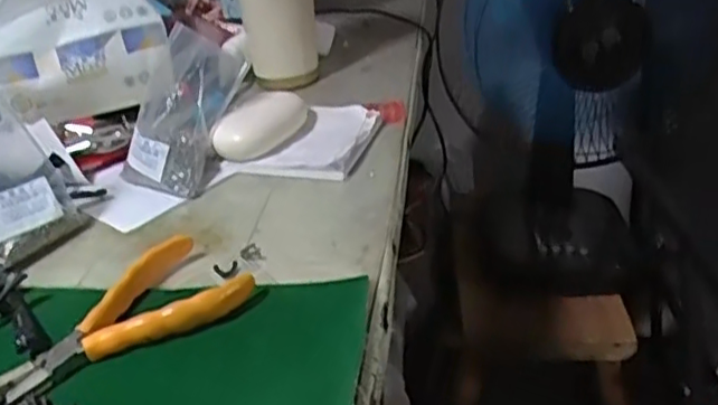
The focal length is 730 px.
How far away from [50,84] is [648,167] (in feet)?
2.58

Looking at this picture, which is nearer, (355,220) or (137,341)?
(137,341)

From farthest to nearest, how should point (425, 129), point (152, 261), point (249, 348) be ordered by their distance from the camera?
point (425, 129) → point (152, 261) → point (249, 348)

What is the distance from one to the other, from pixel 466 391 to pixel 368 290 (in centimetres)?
64.4

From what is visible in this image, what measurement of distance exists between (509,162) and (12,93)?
0.62m

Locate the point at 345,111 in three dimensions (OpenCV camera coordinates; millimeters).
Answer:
(-12, -79, 631)

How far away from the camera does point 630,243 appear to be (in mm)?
1119

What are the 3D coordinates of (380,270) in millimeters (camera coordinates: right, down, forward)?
(13, 42, 449)

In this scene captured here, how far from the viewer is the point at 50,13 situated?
63.5 centimetres

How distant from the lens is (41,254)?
0.51m

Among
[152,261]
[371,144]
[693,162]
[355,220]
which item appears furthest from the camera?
[693,162]

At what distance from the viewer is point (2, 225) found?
47.9 centimetres

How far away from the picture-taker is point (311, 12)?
2.333 feet

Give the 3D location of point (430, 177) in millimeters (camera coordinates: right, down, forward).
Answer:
(132, -47, 1354)

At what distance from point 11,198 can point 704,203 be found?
3.345 feet

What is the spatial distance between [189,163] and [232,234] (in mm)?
82

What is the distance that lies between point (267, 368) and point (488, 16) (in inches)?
21.46

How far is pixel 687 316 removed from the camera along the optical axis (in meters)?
1.12

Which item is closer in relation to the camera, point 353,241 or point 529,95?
point 353,241

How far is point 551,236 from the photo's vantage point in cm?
107.7

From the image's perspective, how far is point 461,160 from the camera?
127.8cm

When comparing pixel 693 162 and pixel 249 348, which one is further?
pixel 693 162

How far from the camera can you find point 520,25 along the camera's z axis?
2.620 ft
